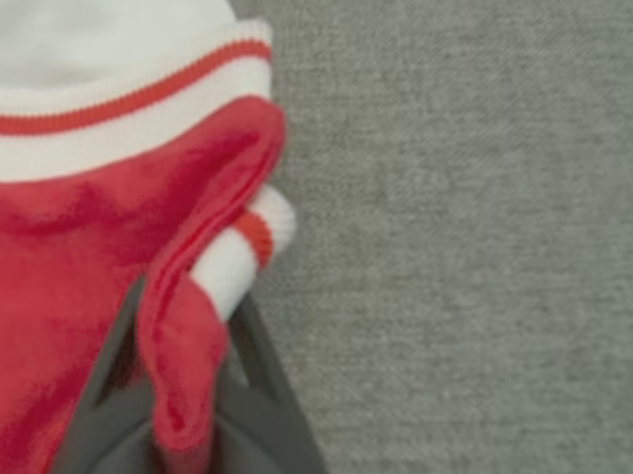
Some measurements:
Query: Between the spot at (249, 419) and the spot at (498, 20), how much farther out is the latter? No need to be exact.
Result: 3 inches
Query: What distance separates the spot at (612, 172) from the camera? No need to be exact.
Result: 5 inches
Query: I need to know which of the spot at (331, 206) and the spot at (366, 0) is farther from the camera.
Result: the spot at (366, 0)
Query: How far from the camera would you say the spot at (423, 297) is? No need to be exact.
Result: 4 inches
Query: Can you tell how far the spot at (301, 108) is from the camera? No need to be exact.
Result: 5 inches
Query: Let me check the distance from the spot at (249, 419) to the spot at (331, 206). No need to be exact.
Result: 2 inches
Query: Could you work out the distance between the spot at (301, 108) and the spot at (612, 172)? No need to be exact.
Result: 2 inches
